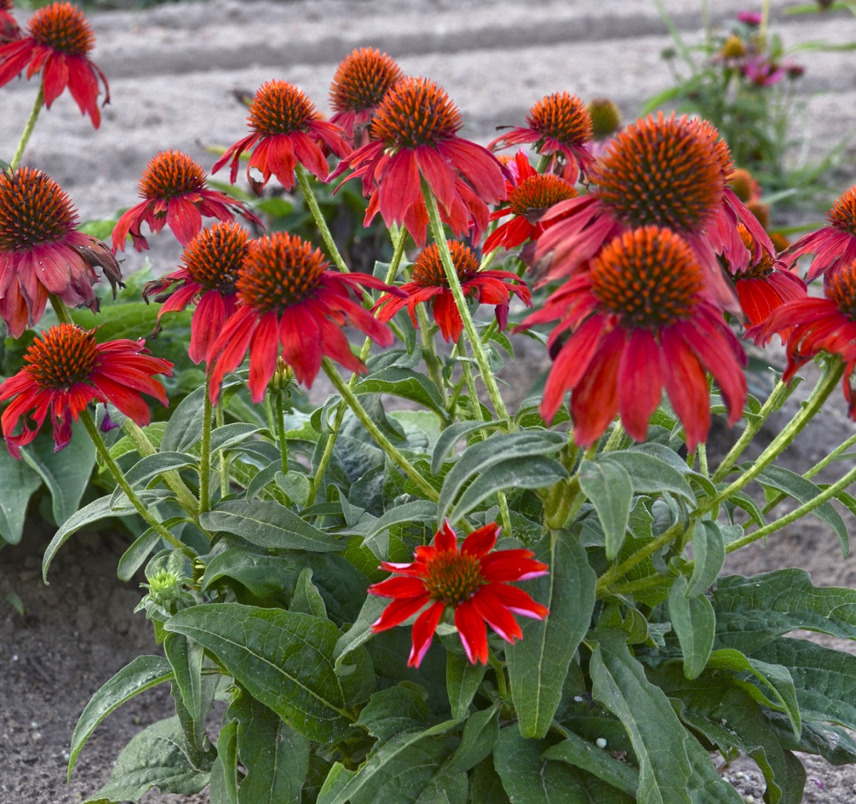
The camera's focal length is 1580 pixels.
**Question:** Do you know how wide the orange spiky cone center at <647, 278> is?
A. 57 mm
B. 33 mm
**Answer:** B

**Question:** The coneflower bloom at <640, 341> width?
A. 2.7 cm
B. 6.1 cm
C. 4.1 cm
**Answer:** B

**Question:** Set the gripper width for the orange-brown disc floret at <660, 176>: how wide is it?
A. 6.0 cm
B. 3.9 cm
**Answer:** B

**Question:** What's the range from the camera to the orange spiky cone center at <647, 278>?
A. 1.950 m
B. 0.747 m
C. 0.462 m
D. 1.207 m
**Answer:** C

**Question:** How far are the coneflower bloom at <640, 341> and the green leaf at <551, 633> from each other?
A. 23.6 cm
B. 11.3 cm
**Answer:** B

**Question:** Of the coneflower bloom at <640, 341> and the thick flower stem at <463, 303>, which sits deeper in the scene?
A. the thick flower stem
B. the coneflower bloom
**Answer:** A

